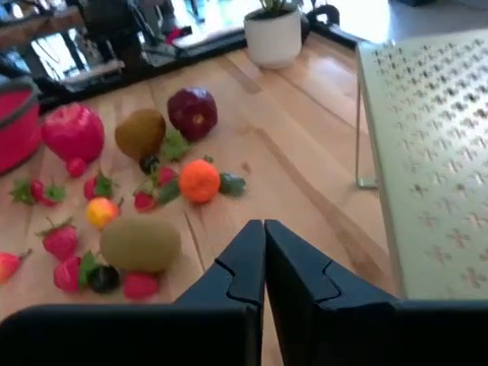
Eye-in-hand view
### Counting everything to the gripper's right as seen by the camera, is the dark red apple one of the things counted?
no

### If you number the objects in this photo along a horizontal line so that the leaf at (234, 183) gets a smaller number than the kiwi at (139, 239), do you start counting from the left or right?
right

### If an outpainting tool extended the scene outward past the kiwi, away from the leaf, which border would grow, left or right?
left

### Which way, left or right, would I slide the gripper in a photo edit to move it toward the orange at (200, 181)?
left

